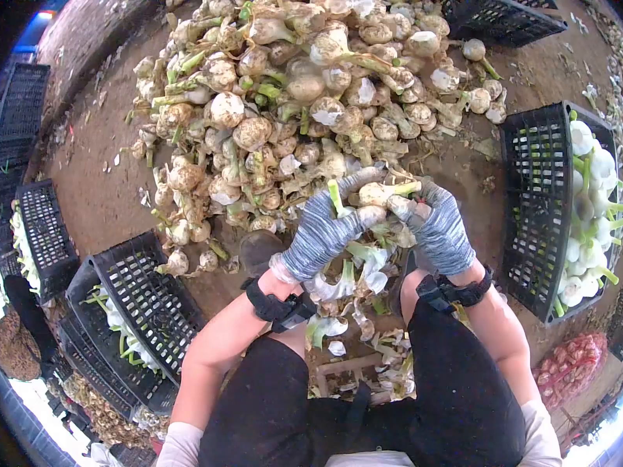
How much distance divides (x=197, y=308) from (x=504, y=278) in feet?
2.668

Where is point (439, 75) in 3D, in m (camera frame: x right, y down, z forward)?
(0.210, -0.268, 0.293)

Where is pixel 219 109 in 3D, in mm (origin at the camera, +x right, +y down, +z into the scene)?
(-126, -166, 273)

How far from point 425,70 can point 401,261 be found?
39.9cm

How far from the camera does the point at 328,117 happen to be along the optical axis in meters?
0.310

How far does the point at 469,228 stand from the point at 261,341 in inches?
20.25

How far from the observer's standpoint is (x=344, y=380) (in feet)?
1.965

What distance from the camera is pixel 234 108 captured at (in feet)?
0.936

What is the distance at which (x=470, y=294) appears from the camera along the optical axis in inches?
9.72

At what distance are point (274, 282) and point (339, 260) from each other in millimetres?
264

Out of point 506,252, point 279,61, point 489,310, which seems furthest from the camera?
point 506,252

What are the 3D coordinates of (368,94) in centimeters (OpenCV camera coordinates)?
(8.7, -22.3, 32.7)

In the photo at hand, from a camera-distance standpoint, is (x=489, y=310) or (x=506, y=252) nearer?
(x=489, y=310)

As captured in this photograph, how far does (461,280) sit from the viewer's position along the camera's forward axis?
257mm

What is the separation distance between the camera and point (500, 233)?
45.1 centimetres

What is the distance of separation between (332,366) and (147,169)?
28.69 inches

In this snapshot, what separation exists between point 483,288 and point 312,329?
0.360 meters

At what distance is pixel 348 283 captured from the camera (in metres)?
0.508

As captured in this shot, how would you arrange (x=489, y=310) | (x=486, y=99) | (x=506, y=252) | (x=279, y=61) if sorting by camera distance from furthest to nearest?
(x=506, y=252)
(x=486, y=99)
(x=279, y=61)
(x=489, y=310)

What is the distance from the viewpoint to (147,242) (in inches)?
20.23

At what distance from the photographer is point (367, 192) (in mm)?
258
